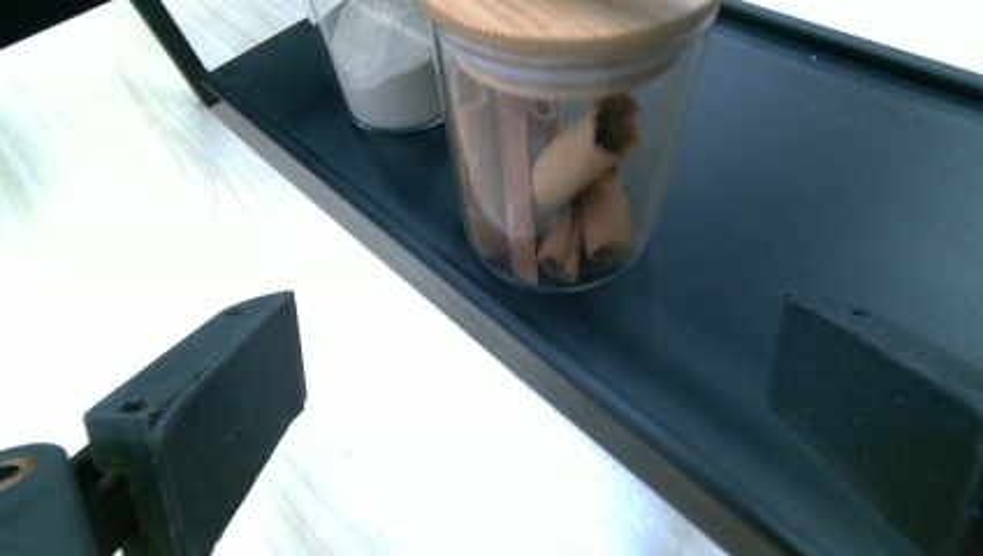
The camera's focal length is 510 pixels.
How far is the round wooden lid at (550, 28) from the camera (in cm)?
9.8
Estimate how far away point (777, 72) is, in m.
0.21
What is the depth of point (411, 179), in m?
0.19
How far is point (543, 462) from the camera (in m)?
0.14
